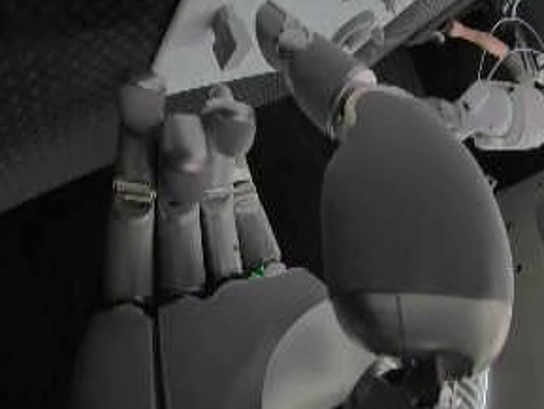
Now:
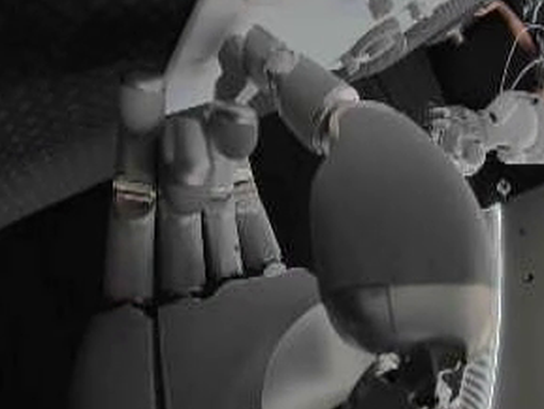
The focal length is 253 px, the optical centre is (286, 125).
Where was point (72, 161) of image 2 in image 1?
[66, 140]
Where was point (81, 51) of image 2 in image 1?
[86, 24]
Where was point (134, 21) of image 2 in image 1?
out of view
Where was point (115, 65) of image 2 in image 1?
[114, 40]
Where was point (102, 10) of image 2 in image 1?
out of view
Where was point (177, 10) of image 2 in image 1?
out of view
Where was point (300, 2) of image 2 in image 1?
out of view
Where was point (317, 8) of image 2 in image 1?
out of view
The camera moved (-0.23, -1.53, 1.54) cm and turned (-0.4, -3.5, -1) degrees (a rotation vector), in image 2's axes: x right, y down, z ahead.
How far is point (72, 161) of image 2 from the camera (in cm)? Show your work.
In image 1: (66, 140)
Lens distortion: too large to triangulate
Depth by eye ≈ 14.5 cm
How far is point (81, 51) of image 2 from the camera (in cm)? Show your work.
In image 1: (86, 24)
Lens distortion: too large to triangulate
Depth by eye ≈ 8.2 cm
